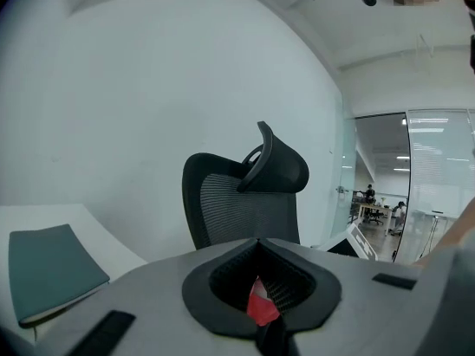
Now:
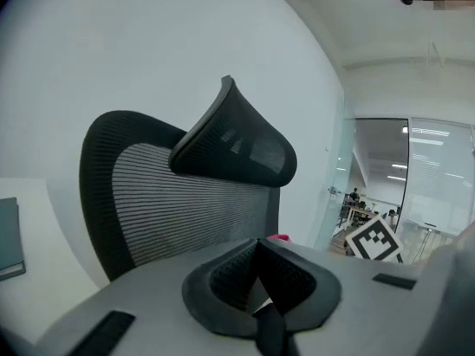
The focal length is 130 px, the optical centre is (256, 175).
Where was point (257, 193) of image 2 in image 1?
[276, 200]
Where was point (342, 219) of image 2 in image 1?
[353, 217]
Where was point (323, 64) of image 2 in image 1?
[319, 71]
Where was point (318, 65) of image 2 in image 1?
[314, 74]
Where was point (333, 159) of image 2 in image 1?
[337, 160]
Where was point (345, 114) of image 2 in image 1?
[344, 115]
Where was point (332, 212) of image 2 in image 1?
[342, 211]
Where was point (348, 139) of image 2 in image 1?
[350, 138]
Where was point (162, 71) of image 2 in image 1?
[185, 101]
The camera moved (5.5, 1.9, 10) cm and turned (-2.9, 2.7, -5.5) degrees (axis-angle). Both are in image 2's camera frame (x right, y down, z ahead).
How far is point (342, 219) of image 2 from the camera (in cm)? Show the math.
In image 1: (353, 217)
Lens distortion: too large to triangulate
Depth by eye: about 360.3 cm
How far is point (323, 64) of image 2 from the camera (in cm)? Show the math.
In image 1: (319, 71)
Lens distortion: too large to triangulate
Depth by eye: about 111.9 cm
